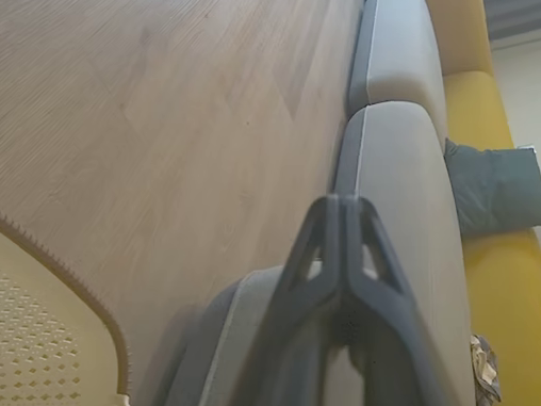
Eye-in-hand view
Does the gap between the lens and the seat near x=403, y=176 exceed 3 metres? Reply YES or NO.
NO
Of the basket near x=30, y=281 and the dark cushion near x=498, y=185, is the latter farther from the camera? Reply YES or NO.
YES
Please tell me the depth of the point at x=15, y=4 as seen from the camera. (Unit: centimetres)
~65.2 centimetres
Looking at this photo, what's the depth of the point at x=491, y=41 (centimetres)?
~347.1 centimetres
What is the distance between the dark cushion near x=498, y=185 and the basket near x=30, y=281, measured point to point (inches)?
~70.8 inches
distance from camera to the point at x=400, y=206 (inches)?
~55.9 inches
